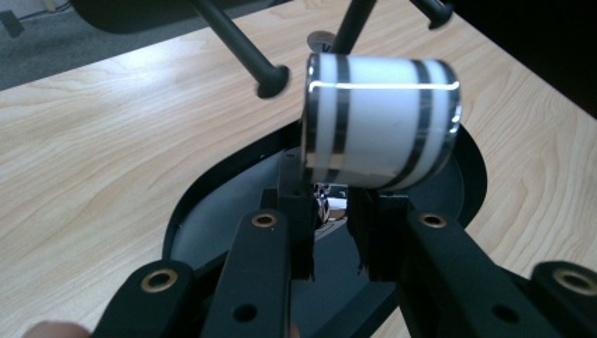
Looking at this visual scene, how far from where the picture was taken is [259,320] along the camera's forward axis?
4.8 cm

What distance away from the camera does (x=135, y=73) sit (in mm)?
285

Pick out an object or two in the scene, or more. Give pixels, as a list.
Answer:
- black peg (272,78)

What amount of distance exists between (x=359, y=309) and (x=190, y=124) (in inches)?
8.04

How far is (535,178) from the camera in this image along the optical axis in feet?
1.091

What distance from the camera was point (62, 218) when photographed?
0.689 feet

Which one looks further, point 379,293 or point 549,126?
point 549,126

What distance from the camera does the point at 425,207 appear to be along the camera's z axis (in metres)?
0.279

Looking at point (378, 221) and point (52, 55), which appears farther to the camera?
point (52, 55)

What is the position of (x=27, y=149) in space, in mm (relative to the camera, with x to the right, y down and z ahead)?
(-204, -15, 228)

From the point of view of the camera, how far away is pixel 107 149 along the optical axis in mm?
242

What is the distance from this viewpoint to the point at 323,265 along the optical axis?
0.760 ft

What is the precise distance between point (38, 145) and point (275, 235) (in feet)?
0.838

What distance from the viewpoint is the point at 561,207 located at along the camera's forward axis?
12.53 inches

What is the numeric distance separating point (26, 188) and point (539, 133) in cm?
52.0

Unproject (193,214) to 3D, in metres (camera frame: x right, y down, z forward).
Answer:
(-0.078, 0.034, 0.226)

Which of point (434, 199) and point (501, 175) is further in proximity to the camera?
point (501, 175)

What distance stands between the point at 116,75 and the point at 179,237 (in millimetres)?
170
